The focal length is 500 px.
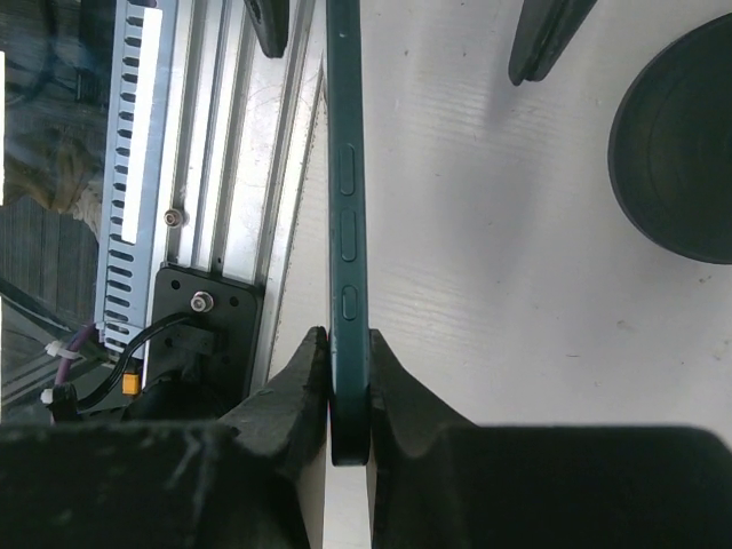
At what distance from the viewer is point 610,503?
0.102 ft

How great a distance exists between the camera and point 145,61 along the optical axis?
282 mm

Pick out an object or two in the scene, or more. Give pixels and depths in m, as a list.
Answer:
- phone [347,229]: 0.107 m

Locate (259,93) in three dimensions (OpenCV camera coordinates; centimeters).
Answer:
(-6.0, -10.2, 27.5)

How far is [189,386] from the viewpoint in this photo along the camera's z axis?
304 millimetres

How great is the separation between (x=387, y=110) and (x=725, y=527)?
0.253m

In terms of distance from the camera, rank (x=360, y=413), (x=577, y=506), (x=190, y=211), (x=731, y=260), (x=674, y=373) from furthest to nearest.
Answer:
(x=190, y=211) → (x=674, y=373) → (x=731, y=260) → (x=360, y=413) → (x=577, y=506)

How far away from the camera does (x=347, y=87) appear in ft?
0.360

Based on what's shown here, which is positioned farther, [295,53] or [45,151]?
[45,151]

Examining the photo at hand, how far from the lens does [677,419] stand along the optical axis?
0.270 metres

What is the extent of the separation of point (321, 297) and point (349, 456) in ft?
0.639

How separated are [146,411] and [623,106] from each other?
0.286 m

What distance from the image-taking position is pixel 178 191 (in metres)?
0.298

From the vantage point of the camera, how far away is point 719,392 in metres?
0.263

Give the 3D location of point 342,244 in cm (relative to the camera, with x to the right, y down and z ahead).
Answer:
(-0.5, -0.7, 10.7)

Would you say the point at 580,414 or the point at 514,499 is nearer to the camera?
the point at 514,499

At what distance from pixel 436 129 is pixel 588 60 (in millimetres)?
78

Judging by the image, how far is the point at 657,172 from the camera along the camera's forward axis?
230 mm
